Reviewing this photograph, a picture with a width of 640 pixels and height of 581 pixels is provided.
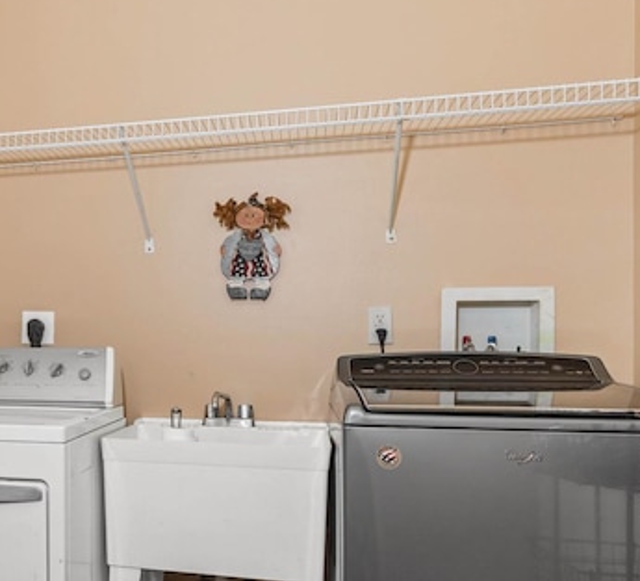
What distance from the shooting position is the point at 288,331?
1865 millimetres

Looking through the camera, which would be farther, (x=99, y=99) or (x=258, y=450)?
(x=99, y=99)

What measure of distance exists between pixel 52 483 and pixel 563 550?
1.15 m

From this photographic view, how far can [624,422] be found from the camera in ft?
3.77

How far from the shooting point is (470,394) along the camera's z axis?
4.37 ft

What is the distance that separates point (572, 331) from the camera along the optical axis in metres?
1.78

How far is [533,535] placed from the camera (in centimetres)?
113

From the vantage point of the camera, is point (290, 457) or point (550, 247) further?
point (550, 247)

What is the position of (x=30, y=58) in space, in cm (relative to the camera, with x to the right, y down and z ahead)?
(-102, -79, 208)

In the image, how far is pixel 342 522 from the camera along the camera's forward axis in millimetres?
1230

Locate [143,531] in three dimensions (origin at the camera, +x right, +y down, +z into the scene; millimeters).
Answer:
(-468, 642, 1424)

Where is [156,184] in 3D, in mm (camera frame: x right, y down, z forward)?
(-557, -343, 1970)

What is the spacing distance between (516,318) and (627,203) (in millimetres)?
459

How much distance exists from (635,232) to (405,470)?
1.10m

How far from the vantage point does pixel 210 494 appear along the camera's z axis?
1394 mm

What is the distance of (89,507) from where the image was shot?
142 cm

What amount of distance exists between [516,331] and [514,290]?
5.1 inches

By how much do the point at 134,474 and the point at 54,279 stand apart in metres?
0.88

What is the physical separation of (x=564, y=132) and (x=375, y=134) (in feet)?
1.86

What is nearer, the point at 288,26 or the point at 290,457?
the point at 290,457

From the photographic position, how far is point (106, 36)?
205 centimetres
